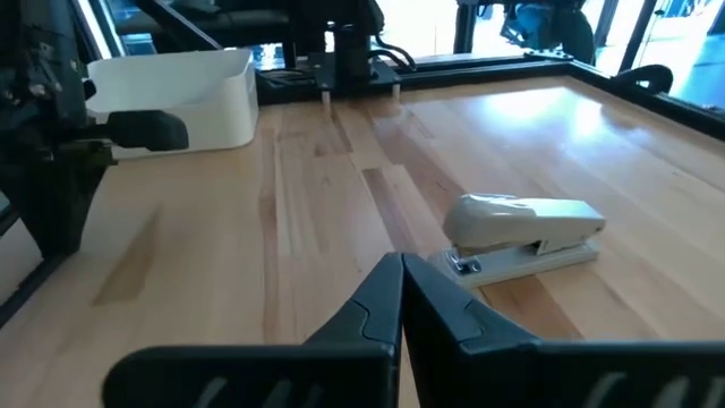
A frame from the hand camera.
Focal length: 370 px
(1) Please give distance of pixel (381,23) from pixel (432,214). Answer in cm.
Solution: It's about 33.1 centimetres.
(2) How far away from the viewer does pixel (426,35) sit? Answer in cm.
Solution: I'd estimate 312.6 centimetres.
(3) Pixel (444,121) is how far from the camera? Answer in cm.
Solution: About 47.9 centimetres from the camera.
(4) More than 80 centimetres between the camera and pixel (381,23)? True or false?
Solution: False
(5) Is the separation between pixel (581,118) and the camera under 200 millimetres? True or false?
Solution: False
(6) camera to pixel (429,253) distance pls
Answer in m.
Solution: 0.279 metres, roughly.
